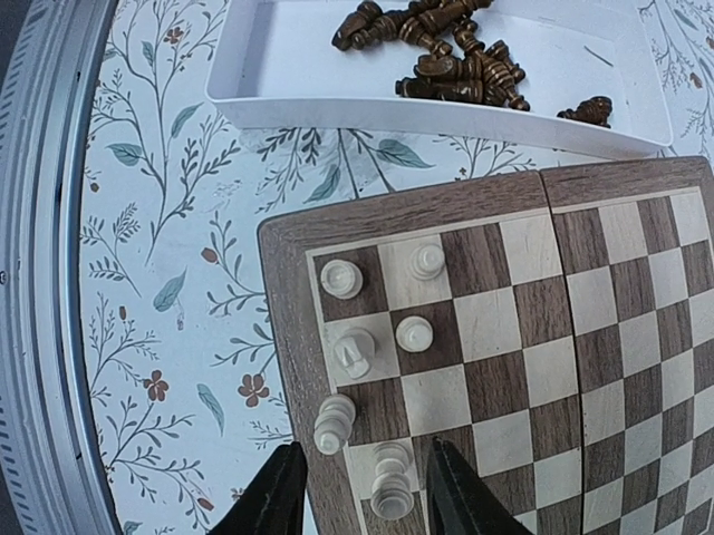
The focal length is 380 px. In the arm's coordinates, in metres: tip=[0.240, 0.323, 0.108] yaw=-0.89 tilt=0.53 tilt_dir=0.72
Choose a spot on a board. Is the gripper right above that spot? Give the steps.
Board: at (566, 370)
Going straight down, the gripper lands at: (367, 394)
Gap right in the picture ≈ 0.098 m
Gap up in the picture ≈ 0.004 m
Picture right, in the arm's axes = (cos(yaw), sin(yaw)) = (cos(-0.89), sin(-0.89)) = (0.629, -0.777)
Picture up, in the arm's axes = (-sin(yaw), cos(yaw)) = (0.777, 0.629)
Move = gap right * picture right + gap up * picture up = 0.098 * (0.629, -0.777) + 0.004 * (0.777, 0.629) = (0.065, -0.074) m
Target = tip + move = (0.240, 0.323) + (0.065, -0.074) = (0.305, 0.249) m
Distance to move = sqrt(0.065^2 + (-0.074)^2) = 0.098 m
Lined up (within 0.02 m)? 0.098 >= 0.02, so no
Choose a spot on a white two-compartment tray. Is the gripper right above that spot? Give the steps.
White two-compartment tray: at (279, 75)
Going straight down, the gripper lands at: (367, 394)
Gap right in the picture ≈ -0.049 m
Gap up in the picture ≈ 0.178 m
Picture right, in the arm's axes = (cos(yaw), sin(yaw)) = (cos(-0.89), sin(-0.89)) = (0.629, -0.777)
Picture up, in the arm's axes = (-sin(yaw), cos(yaw)) = (0.777, 0.629)
Move = gap right * picture right + gap up * picture up = -0.049 * (0.629, -0.777) + 0.178 * (0.777, 0.629) = (0.107, 0.150) m
Target = tip + move = (0.240, 0.323) + (0.107, 0.150) = (0.347, 0.473) m
Distance to move = sqrt(0.107^2 + 0.150^2) = 0.184 m
Lined up (within 0.02 m)? 0.184 >= 0.02, so no
